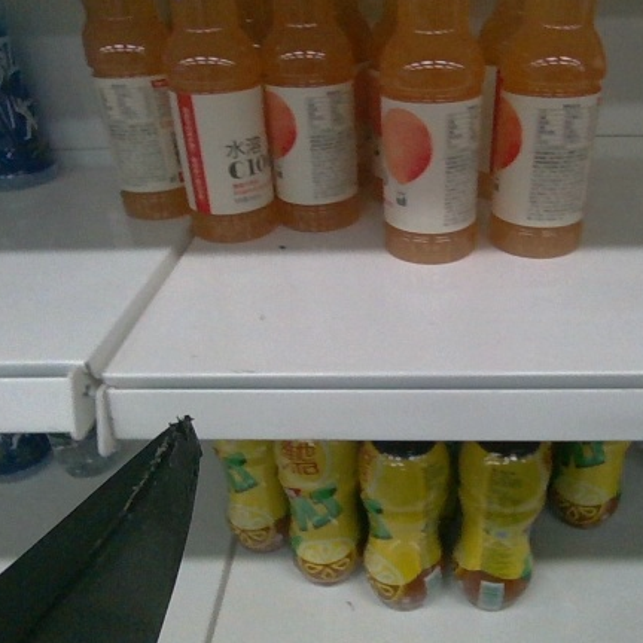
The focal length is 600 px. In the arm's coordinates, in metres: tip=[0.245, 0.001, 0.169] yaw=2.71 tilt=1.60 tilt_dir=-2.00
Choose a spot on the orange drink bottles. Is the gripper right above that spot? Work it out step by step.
Orange drink bottles: pixel (426, 136)
Spot straight below the gripper: below the image
Offset right in the image ≈ 0.015 m
Offset up in the image ≈ 0.280 m
Image right, in the arm's axes = (cos(yaw), sin(yaw)) = (cos(2.71), sin(2.71)) = (-0.908, 0.418)
Image up, in the arm's axes = (-sin(yaw), cos(yaw)) = (-0.418, -0.908)
Move = offset right × image right + offset up × image up = 0.015 × (-0.908, 0.418) + 0.280 × (-0.418, -0.908) = (-0.131, -0.248) m
Goal = tip + move = (0.245, 0.001) + (-0.131, -0.248) = (0.114, -0.247) m
Distance to move = √((-0.131)² + (-0.248)²) = 0.280 m
Lined up (within 0.02 m)? 0.280 ≥ 0.02, so no
